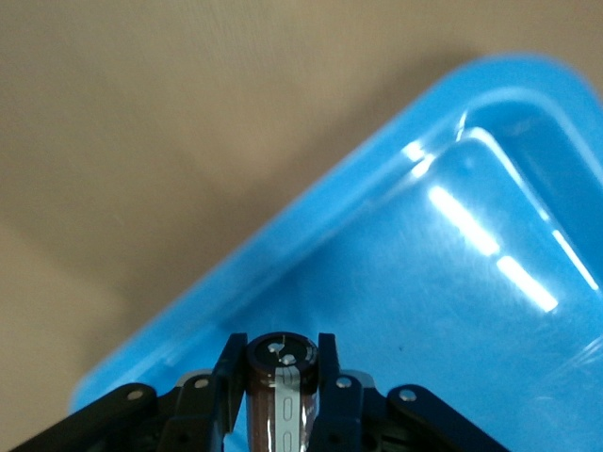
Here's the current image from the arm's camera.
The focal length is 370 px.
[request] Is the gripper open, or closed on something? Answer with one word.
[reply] Closed
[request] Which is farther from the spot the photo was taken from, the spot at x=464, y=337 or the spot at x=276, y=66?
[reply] The spot at x=464, y=337.
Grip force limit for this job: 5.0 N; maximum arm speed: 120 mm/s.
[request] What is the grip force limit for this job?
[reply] 5.0 N
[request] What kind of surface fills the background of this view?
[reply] A plain tan or beige surface
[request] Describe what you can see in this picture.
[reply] Two black gripper fingers hold a small dark brown cylinder with a pale stripe down its side and two metal terminals on top. Behind it is a shiny blue plastic tray with bright light reflections. The tray rests on a blurry tan surface.
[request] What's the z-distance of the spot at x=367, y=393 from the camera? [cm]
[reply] 12.1 centimetres.
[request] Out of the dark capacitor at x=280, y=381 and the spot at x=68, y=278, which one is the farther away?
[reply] The spot at x=68, y=278.
